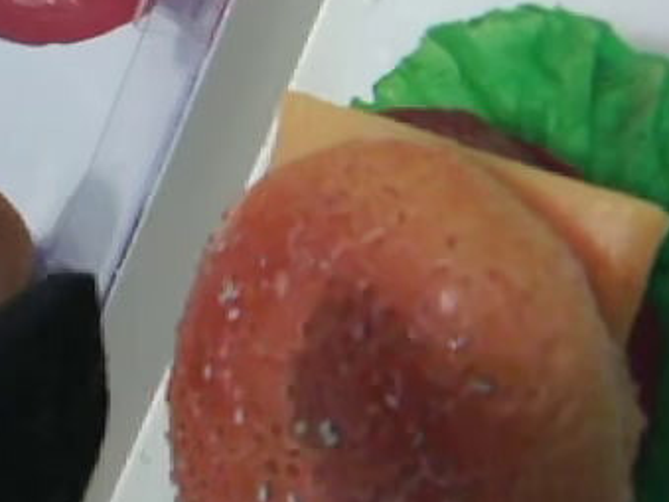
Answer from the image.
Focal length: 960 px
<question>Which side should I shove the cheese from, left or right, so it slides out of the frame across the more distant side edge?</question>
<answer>right</answer>
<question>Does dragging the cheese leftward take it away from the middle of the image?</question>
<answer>no</answer>
